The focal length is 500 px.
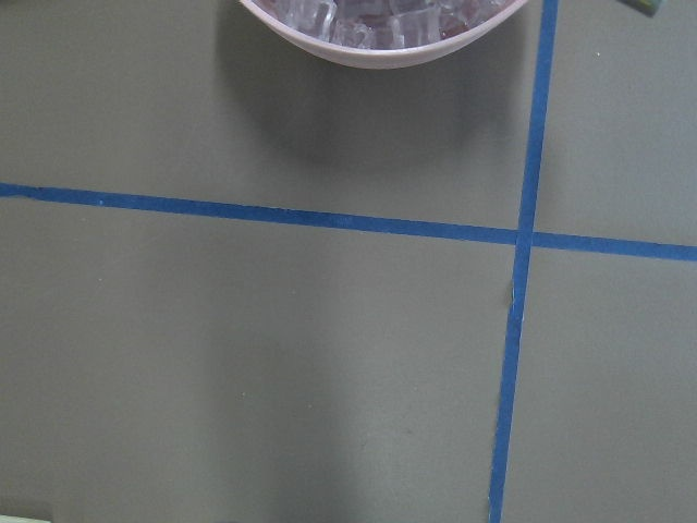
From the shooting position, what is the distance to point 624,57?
0.341m

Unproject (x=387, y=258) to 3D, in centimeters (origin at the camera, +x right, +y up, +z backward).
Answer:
(2.7, 0.1, -35.1)

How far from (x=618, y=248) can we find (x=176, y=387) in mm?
324

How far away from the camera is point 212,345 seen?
35.7cm

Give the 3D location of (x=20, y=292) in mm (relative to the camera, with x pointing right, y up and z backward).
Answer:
(-235, -24, -358)

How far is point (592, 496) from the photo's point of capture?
1.165 ft

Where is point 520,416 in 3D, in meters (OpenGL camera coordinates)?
(0.121, -0.111, -0.354)

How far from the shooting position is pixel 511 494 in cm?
35.6

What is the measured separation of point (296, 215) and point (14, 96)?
0.708ft

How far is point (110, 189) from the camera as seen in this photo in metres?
0.353

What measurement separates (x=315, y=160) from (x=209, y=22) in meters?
0.120

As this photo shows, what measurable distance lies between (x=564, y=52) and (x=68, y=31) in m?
0.344

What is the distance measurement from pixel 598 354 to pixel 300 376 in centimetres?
21.0

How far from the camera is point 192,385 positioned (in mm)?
358

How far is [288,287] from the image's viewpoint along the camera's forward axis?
13.93 inches

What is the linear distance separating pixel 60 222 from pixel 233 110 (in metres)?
0.146

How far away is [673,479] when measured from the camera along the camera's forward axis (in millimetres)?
354

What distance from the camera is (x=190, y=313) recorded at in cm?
35.6
